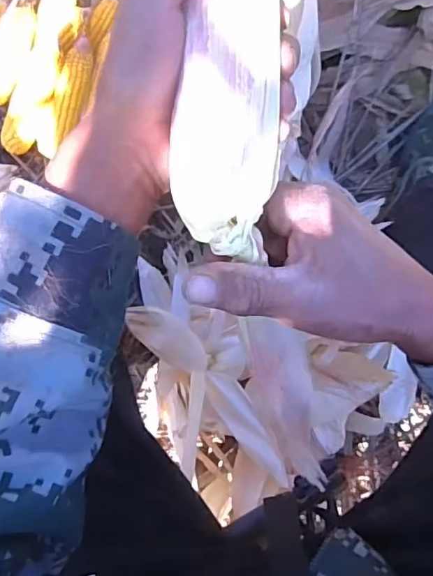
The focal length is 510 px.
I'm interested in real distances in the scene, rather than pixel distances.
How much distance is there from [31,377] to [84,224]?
85mm

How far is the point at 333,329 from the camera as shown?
0.278 metres

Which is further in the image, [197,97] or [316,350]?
[316,350]

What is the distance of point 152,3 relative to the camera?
24.5 cm

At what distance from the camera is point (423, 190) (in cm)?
64.4

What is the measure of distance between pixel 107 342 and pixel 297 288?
0.109 metres

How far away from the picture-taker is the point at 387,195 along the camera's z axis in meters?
0.792

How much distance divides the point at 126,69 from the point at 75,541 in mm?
275

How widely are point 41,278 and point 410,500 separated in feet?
1.138

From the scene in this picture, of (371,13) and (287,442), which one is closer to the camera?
(287,442)

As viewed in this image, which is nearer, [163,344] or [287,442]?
[287,442]

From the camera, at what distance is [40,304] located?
0.849 ft

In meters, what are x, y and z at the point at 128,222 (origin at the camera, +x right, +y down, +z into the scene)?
(-0.050, -0.037, 0.286)

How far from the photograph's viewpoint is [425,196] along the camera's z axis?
641 millimetres

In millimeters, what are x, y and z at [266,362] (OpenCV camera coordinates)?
(32, 48, 338)

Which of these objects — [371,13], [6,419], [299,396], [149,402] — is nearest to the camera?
[6,419]

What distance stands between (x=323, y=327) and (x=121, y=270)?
11.5 centimetres

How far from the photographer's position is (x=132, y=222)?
0.289 m

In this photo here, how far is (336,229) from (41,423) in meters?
0.191

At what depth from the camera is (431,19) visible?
703mm

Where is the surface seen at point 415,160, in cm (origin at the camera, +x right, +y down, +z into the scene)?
(28.1, -18.3, 75.5)

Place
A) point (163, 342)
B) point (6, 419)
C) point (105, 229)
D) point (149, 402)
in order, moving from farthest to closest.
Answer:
point (149, 402) > point (163, 342) > point (105, 229) > point (6, 419)

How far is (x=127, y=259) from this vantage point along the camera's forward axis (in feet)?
0.955
